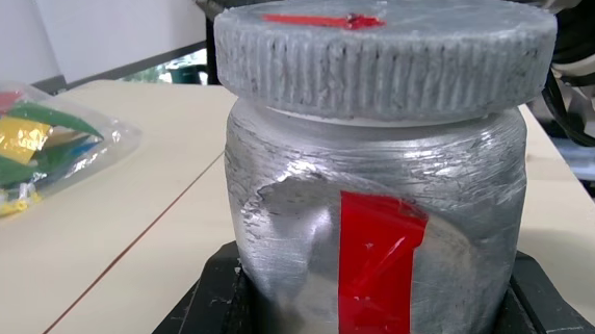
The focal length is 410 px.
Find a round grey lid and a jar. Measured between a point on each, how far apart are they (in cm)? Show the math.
Round grey lid: pixel (280, 65), depth ≈ 5.5 cm
Jar: pixel (377, 143), depth ≈ 5.5 cm
Difference across the image ≈ 1.7 cm
Depth difference = 5.5 - 5.5 = 0.0 cm
Total distance = √(difference across the image² + depth difference²) = √(1.7² + 0.0²) = 1.7 cm
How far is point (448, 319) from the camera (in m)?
0.06
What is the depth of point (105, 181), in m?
0.42
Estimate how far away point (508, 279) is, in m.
0.07
